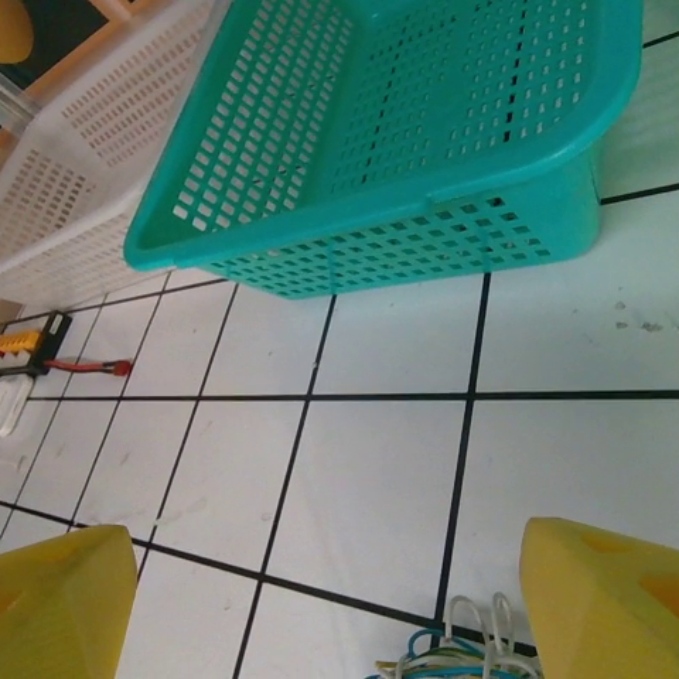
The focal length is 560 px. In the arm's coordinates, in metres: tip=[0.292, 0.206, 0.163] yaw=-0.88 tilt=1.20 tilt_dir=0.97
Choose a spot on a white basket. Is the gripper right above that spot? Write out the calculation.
White basket: pixel (44, 244)
Spot straight below the gripper: (585, 659)
Error right in the picture ≈ -0.268 m
Error up in the picture ≈ 0.279 m
Picture right, in the arm's axes = (cos(yaw), sin(yaw)) = (cos(-0.88), sin(-0.88)) = (0.637, -0.771)
Picture up, in the arm's axes = (-sin(yaw), cos(yaw)) = (0.771, 0.637)
Move = error right · picture right + error up · picture up = -0.268 · (0.637, -0.771) + 0.279 · (0.771, 0.637) = (0.044, 0.384) m
Goal = tip + move = (0.292, 0.206) + (0.044, 0.384) = (0.336, 0.590) m
Length of the move = √(0.044² + 0.384²) = 0.387 m
Lined up (within 0.02 m)? 0.387 ≥ 0.02, so no
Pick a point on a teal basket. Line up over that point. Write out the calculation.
Teal basket: pixel (361, 144)
Spot straight below the gripper: (585, 659)
Error right in the picture ≈ -0.054 m
Error up in the picture ≈ 0.327 m
Picture right, in the arm's axes = (cos(yaw), sin(yaw)) = (cos(-0.88), sin(-0.88)) = (0.637, -0.771)
Picture up, in the arm's axes = (-sin(yaw), cos(yaw)) = (0.771, 0.637)
Move = error right · picture right + error up · picture up = -0.054 · (0.637, -0.771) + 0.327 · (0.771, 0.637) = (0.218, 0.250) m
Goal = tip + move = (0.292, 0.206) + (0.218, 0.250) = (0.510, 0.456) m
Length of the move = √(0.218² + 0.250²) = 0.332 m
Lined up to begin with (within 0.02 m)? 0.332 ≥ 0.02, so no
